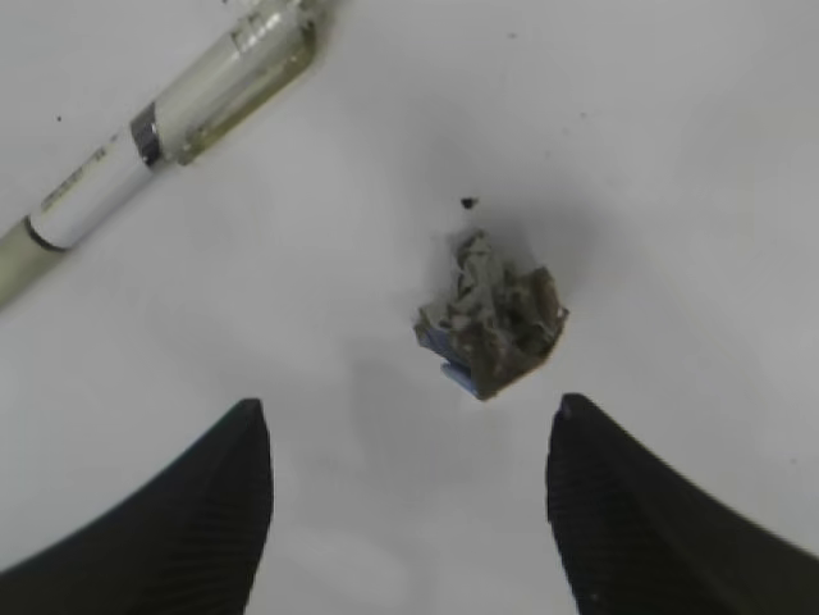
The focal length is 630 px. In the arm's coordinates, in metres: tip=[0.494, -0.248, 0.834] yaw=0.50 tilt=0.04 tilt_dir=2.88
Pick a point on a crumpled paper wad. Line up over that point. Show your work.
Crumpled paper wad: at (493, 327)
Going straight down, the gripper lands at: (407, 309)
Offset right in the image ~ 0.018 m
Offset up in the image ~ 0.008 m, after correcting for the viewing angle (in raw pixels, the point is below the landing spot)
Image right, in the arm's axes = (cos(yaw), sin(yaw)) = (cos(0.50), sin(0.50)) = (0.878, 0.479)
Image up, in the arm's axes = (-sin(yaw), cos(yaw)) = (-0.479, 0.878)
Move = offset right * image right + offset up * image up = 0.018 * (0.878, 0.479) + 0.008 * (-0.479, 0.878) = (0.012, 0.016) m
Goal = tip + move = (0.494, -0.248) + (0.012, 0.016) = (0.506, -0.232) m
Length of the move = sqrt(0.012**2 + 0.016**2) = 0.02000 m
Lined up before the move (within 0.02 m)? 0.02000 >= 0.02, so no
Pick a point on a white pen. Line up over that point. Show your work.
White pen: at (168, 122)
Going straight down, the gripper lands at: (407, 309)
Offset right in the image ~ -0.055 m
Offset up in the image ~ 0.048 m
Image right, in the arm's axes = (cos(yaw), sin(yaw)) = (cos(0.50), sin(0.50)) = (0.878, 0.479)
Image up, in the arm's axes = (-sin(yaw), cos(yaw)) = (-0.479, 0.878)
Move = offset right * image right + offset up * image up = -0.055 * (0.878, 0.479) + 0.048 * (-0.479, 0.878) = (-0.071, 0.016) m
Goal = tip + move = (0.494, -0.248) + (-0.071, 0.016) = (0.423, -0.232) m
Length of the move = sqrt((-0.071)**2 + 0.016**2) = 0.073 m
Lined up before the move (within 0.02 m)? 0.073 >= 0.02, so no
